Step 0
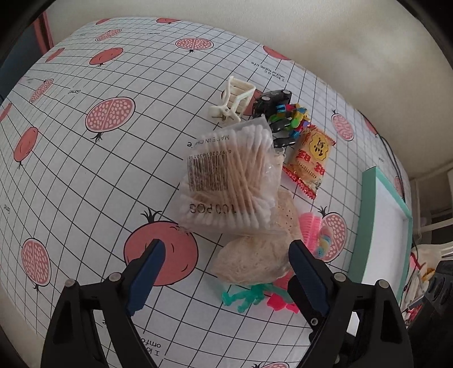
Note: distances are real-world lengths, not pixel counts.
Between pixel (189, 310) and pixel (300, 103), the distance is thirty-two centimetres.
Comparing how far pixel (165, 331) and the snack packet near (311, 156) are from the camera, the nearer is pixel (165, 331).
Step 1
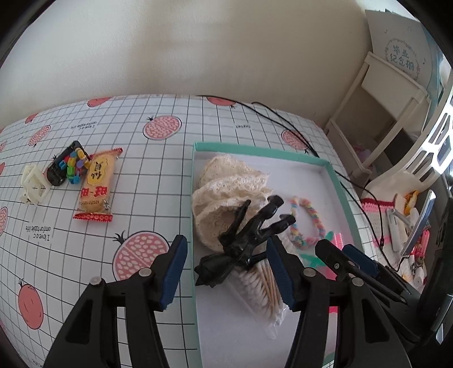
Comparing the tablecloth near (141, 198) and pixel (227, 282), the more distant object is the tablecloth near (141, 198).
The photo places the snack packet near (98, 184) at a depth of sixteen centimetres.
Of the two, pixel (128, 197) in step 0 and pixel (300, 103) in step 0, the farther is pixel (300, 103) in step 0.
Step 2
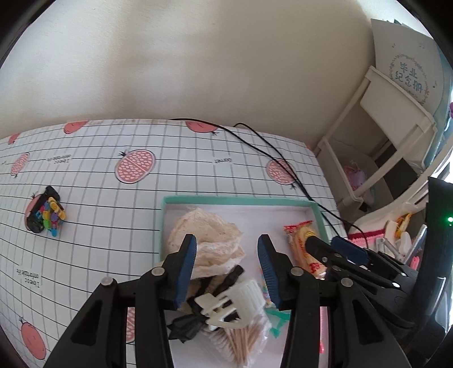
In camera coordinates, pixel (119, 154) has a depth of twenty-four centimetres.
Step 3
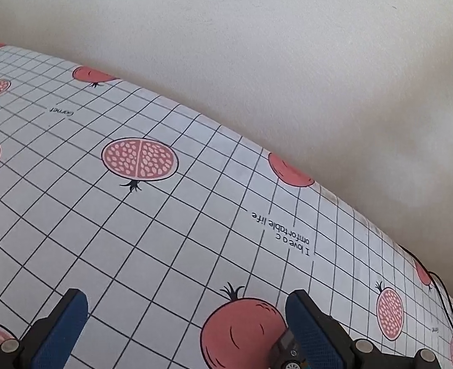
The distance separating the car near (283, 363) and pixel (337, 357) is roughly eight centimetres.
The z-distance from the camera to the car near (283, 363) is thirteen centimetres.
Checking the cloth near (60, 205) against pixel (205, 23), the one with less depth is the cloth near (60, 205).
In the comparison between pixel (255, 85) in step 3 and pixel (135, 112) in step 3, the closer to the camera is pixel (135, 112) in step 3.
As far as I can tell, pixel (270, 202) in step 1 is fifteen centimetres from the camera.
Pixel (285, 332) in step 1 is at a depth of fourteen centimetres.
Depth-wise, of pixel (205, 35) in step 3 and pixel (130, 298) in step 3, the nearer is pixel (130, 298) in step 3.
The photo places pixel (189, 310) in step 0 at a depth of fourteen centimetres.
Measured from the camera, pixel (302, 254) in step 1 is nineteen centimetres away.
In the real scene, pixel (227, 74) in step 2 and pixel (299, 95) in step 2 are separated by seventeen centimetres, point to point.
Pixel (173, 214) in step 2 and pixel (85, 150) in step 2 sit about twenty-one centimetres from each other.
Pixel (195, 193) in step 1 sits sixteen centimetres from the camera.
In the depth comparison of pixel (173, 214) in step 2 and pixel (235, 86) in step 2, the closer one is pixel (173, 214) in step 2.
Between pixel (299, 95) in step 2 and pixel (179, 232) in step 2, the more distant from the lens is pixel (299, 95) in step 2.
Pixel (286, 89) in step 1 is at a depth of thirty-nine centimetres.
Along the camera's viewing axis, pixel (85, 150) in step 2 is twenty-three centimetres out.
